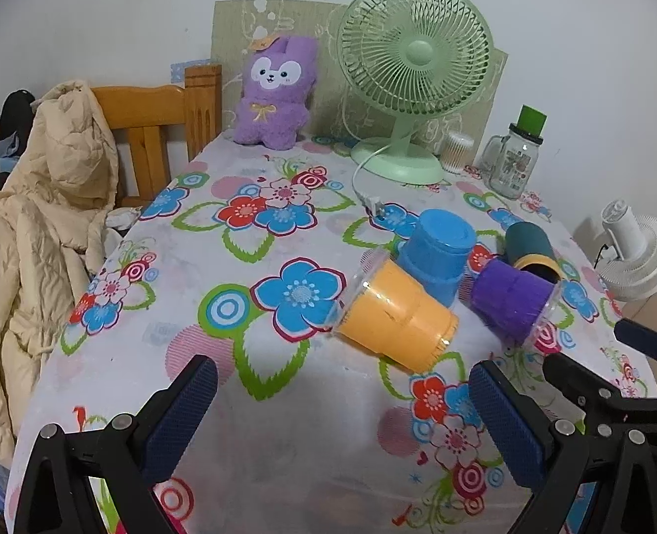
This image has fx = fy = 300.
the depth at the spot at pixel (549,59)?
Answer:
Depth: 41cm.
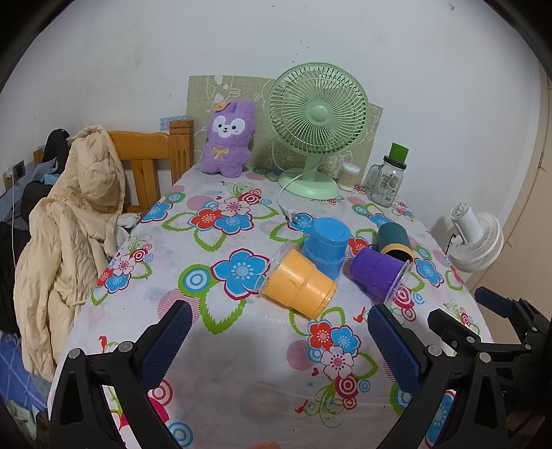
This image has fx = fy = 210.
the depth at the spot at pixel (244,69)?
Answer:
Depth: 45cm.
